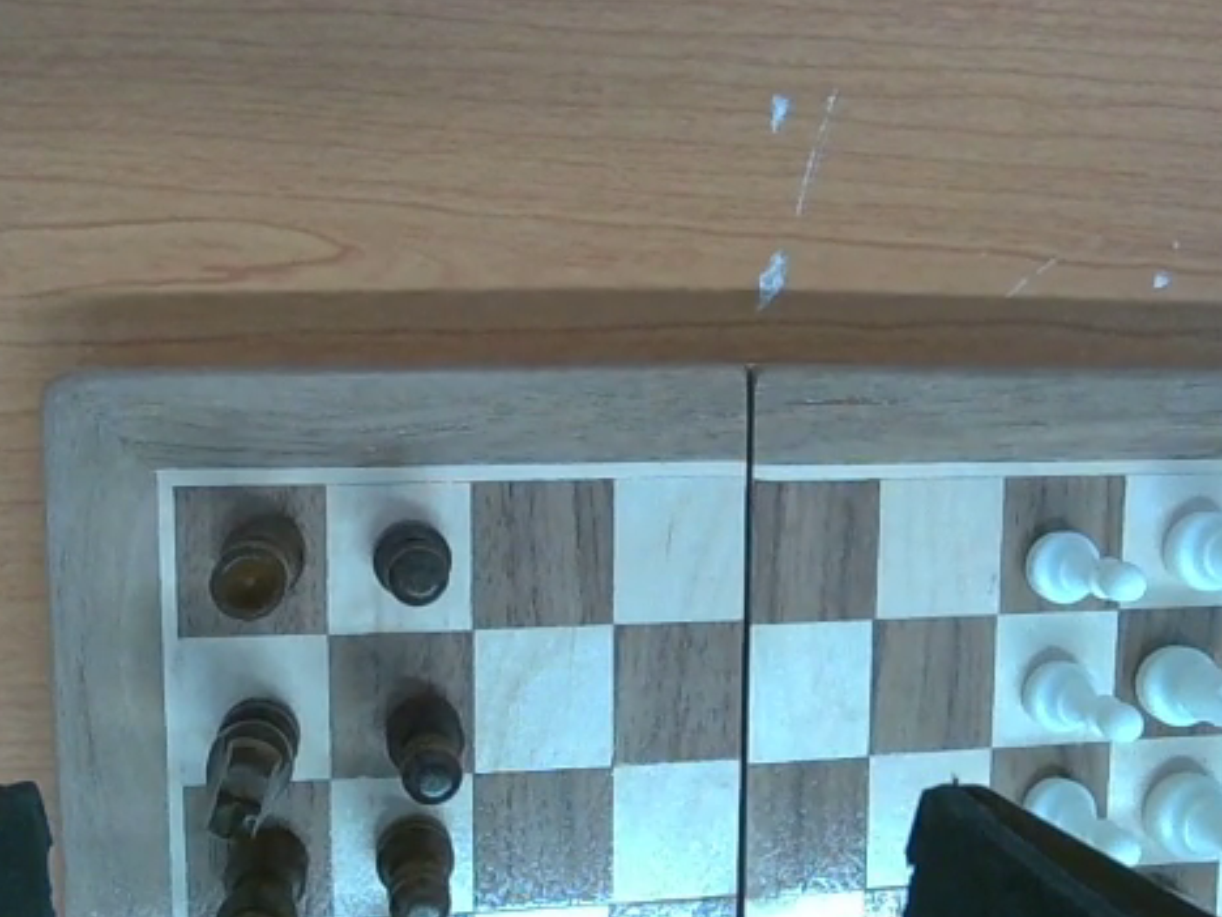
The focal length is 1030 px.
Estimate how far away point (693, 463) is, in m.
0.213
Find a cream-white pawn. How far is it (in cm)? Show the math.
Location: (1066, 568)
Opposite edges: (1027, 568), (1137, 568)
Size in the image = 1137 − 1027 = 110 px
Actual size ≈ 2.3 cm
Depth = focal length × actual size / size in the image = 1030 × 2.3 / 110 = 21.5 cm
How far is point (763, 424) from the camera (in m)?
0.214
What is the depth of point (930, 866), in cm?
9.2
